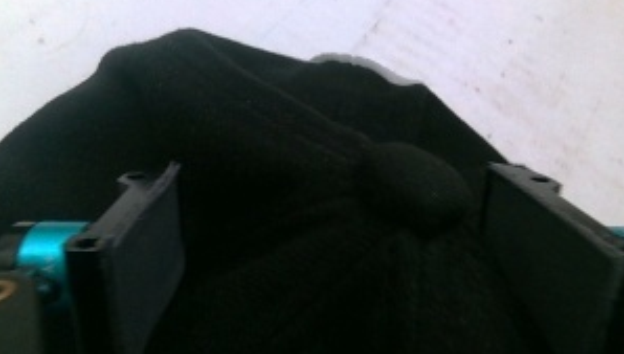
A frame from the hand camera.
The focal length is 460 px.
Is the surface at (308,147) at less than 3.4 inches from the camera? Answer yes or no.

No

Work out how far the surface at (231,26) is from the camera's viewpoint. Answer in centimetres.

Around 22.2 centimetres.

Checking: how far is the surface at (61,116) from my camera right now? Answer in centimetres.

Roughly 14.3 centimetres from the viewpoint.

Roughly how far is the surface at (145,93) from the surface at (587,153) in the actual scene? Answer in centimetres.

Around 21.4 centimetres, point to point.

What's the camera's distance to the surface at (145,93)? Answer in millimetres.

Roughly 141 millimetres from the viewpoint.

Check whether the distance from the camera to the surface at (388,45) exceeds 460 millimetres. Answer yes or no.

No

